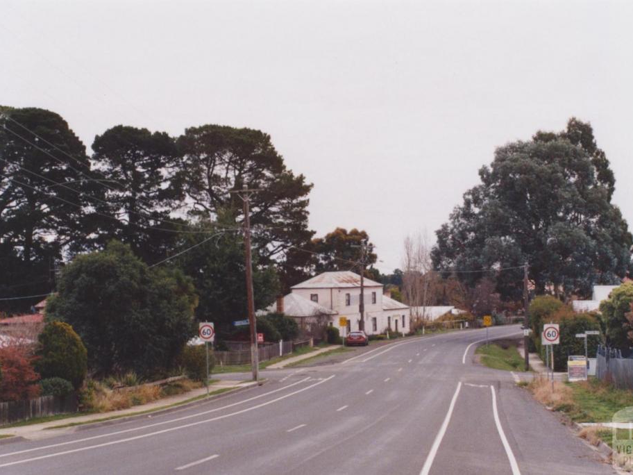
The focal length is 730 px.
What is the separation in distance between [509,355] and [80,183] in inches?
1523

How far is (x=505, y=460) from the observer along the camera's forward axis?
15345mm

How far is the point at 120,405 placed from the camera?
27.4 m

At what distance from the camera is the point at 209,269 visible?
188 feet

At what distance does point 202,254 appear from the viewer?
57833 mm

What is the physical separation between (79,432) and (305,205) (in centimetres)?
5476

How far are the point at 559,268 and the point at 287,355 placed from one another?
28329 millimetres

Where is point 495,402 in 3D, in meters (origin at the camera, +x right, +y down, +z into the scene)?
(7.26, 6.67, 29.69)

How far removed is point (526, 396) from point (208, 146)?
47.3m

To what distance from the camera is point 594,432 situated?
1890 centimetres

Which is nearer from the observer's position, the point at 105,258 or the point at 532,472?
the point at 532,472

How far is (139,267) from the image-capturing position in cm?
3176

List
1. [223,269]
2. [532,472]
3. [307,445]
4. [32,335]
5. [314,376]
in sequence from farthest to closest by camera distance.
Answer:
[223,269] → [314,376] → [32,335] → [307,445] → [532,472]

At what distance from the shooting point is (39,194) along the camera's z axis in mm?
57028

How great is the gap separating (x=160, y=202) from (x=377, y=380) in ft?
112

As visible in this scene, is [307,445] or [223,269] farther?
[223,269]

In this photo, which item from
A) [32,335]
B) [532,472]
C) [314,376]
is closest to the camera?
[532,472]

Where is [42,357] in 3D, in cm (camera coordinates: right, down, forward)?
(-928, 408, 2494)

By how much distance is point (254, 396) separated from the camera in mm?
33454

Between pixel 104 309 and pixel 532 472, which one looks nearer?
pixel 532 472

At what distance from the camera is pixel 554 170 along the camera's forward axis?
2837 inches

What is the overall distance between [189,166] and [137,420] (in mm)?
49347

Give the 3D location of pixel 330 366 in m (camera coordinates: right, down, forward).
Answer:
(0.98, 8.89, 50.75)
